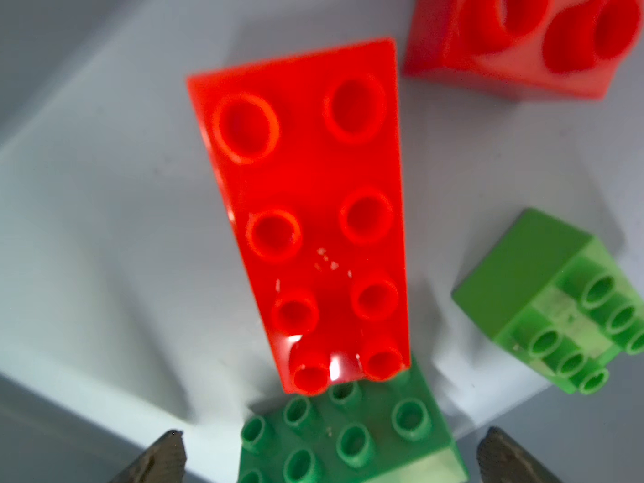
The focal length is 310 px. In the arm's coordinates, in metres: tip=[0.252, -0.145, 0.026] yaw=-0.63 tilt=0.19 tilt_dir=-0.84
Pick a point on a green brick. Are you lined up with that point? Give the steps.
Green brick: pixel (342, 475)
Spot straight below the gripper: (335, 443)
Error right in the picture ~ 0.001 m
Error up in the picture ~ 0.004 m
Picture right, in the arm's axes = (cos(yaw), sin(yaw)) = (cos(-0.63), sin(-0.63)) = (0.808, -0.589)
Picture up, in the arm's axes = (-sin(yaw), cos(yaw)) = (0.589, 0.808)
Move = error right * picture right + error up * picture up = 0.001 * (0.808, -0.589) + 0.004 * (0.589, 0.808) = (0.003, 0.003) m
Target = tip + move = (0.252, -0.145) + (0.003, 0.003) = (0.255, -0.142) m
Distance to move = sqrt(0.003**2 + 0.003**2) = 0.004 m
Lined up (within 0.02 m)? 0.004 < 0.02, so yes
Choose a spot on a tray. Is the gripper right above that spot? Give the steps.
Tray: pixel (45, 237)
Spot straight below the gripper: (335, 443)
Error right in the picture ~ -0.062 m
Error up in the picture ~ 0.063 m
Picture right, in the arm's axes = (cos(yaw), sin(yaw)) = (cos(-0.63), sin(-0.63)) = (0.808, -0.589)
Picture up, in the arm's axes = (-sin(yaw), cos(yaw)) = (0.589, 0.808)
Move = error right * picture right + error up * picture up = -0.062 * (0.808, -0.589) + 0.063 * (0.589, 0.808) = (-0.013, 0.087) m
Target = tip + move = (0.252, -0.145) + (-0.013, 0.087) = (0.239, -0.058) m
Distance to move = sqrt((-0.013)**2 + 0.087**2) = 0.088 m
Lined up (within 0.02 m)? 0.088 >= 0.02, so no
